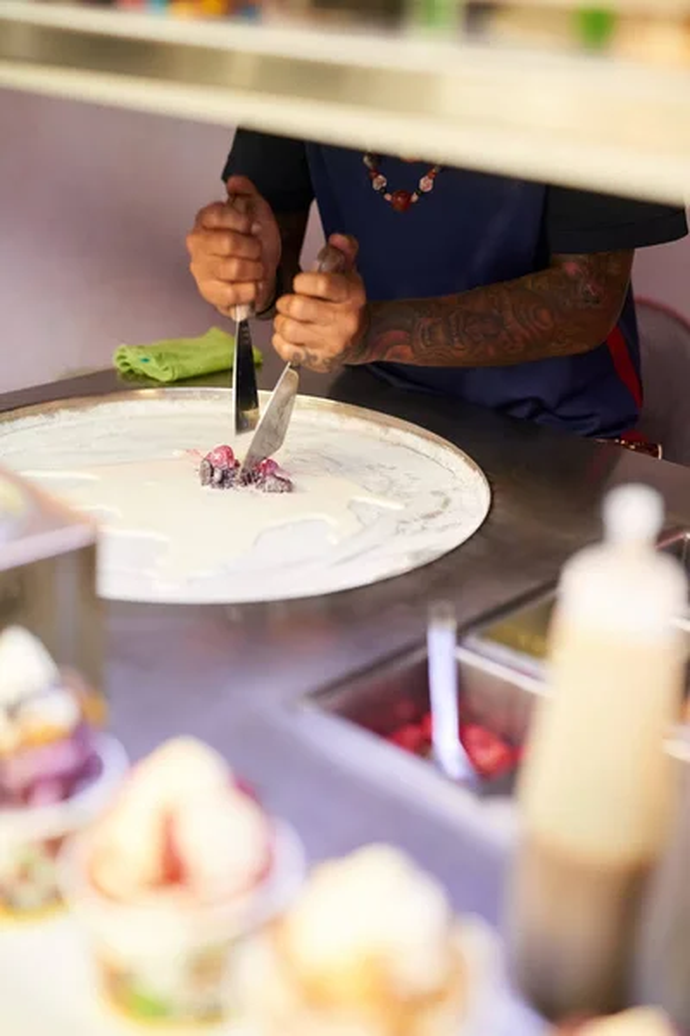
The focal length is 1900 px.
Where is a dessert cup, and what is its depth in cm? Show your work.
Pixel: (175, 936)
Endpoints: (94, 959), (301, 883)
Span in pixels = √((301 − 94)² + (959 − 883)²) = 221 px
Real span ≈ 11.1 cm
Distance from the camera = focal length × real span / span in pixels = 1900 × 11.1 / 221 = 95.4 cm
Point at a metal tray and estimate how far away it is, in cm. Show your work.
Pixel: (411, 703)
Endpoints: (307, 696), (530, 715)
Span in pixels = √((530 − 307)² + (715 − 696)²) = 224 px
Real span ≈ 14.3 cm
Distance from the camera = focal length × real span / span in pixels = 1900 × 14.3 / 224 = 121.3 cm
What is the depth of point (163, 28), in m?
0.993
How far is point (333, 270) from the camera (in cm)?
163.7
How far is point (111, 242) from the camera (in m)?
2.410
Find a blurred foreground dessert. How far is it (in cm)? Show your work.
Pixel: (178, 884)
Endpoints: (147, 1019), (209, 750)
Span in pixels = √((209 − 147)² + (1019 − 750)²) = 276 px
Real span ≈ 13.9 cm
Distance from the camera = focal length × real span / span in pixels = 1900 × 13.9 / 276 = 95.7 cm
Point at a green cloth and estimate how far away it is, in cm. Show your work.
Pixel: (180, 358)
Endpoints: (114, 363), (257, 351)
Span in pixels = √((257 − 114)² + (363 − 351)²) = 144 px
Real span ≈ 13.6 cm
Distance from the camera = focal length × real span / span in pixels = 1900 × 13.6 / 144 = 179.4 cm
